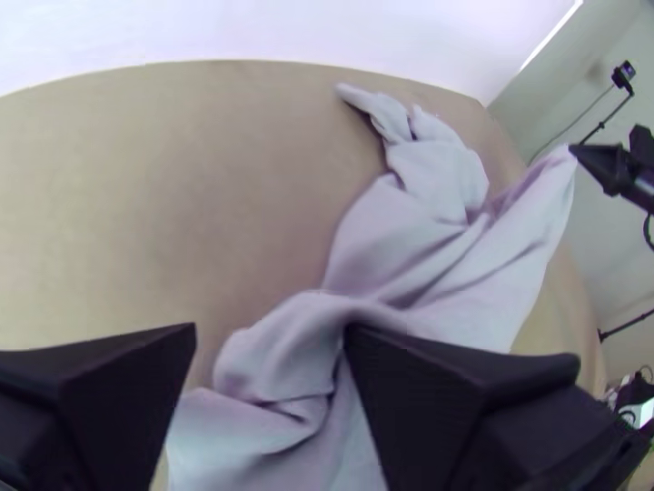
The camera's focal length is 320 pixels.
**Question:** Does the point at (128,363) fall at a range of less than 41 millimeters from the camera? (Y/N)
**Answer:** N

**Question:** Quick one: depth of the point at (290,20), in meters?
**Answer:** 0.283 meters

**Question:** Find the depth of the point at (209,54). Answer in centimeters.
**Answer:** 26.6 centimeters

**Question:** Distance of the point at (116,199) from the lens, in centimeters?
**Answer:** 16.8 centimeters

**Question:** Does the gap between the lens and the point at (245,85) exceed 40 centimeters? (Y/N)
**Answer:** N

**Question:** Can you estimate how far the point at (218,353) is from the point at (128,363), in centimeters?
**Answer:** 11.4 centimeters

